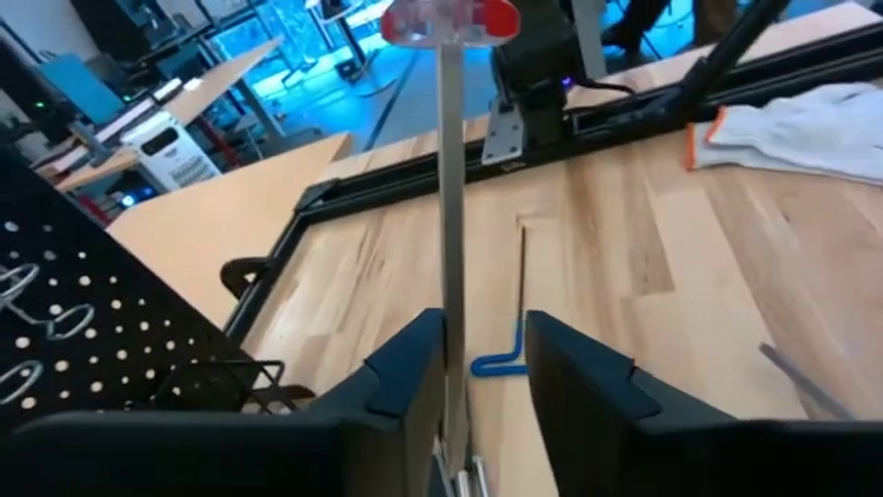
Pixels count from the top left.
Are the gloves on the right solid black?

No, they're white with orange cuffs.

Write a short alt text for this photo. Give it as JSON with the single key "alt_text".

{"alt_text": "A robot gripper over a wooden workbench with tools, a black pegboard and a pair of white gloves"}

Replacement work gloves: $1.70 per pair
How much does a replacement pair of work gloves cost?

$1.70 per pair

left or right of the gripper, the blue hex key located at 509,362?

Right.

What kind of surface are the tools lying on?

A wooden tabletop

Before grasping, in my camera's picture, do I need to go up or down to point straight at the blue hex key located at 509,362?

Down.

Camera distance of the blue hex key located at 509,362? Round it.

~35 cm.

